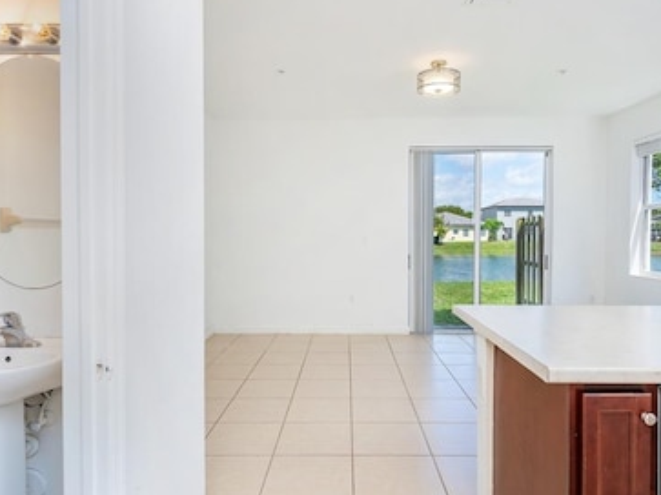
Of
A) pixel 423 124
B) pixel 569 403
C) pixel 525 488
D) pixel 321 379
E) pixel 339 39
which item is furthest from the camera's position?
pixel 423 124

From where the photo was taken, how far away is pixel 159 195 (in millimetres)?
1437

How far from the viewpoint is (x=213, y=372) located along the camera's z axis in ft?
13.1

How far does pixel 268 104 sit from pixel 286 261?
5.82 feet

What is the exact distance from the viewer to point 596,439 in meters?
0.98

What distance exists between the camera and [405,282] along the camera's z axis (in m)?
5.30

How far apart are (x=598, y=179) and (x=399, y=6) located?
388 centimetres

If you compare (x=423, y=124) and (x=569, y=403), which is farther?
(x=423, y=124)

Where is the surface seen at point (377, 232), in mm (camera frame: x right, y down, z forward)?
(568, -185, 5307)

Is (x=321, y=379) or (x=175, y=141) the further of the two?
(x=321, y=379)

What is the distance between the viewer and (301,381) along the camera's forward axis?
146 inches

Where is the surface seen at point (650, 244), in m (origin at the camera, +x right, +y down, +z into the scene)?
(3.43, -0.03, 4.73)

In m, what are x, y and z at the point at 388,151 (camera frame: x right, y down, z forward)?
(0.69, -1.12, 5.28)

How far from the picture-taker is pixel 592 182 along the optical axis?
5310 millimetres

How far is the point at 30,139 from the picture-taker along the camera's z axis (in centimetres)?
170

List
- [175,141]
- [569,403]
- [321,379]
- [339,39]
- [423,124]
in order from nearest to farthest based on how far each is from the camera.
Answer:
[569,403] < [175,141] < [339,39] < [321,379] < [423,124]

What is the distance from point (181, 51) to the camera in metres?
1.61

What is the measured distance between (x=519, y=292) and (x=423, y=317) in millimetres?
1352

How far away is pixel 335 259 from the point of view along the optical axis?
17.6 feet

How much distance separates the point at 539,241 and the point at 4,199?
533 centimetres

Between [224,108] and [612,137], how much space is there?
4440 millimetres

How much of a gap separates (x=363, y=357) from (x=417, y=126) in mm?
2731

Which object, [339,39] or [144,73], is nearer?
[144,73]
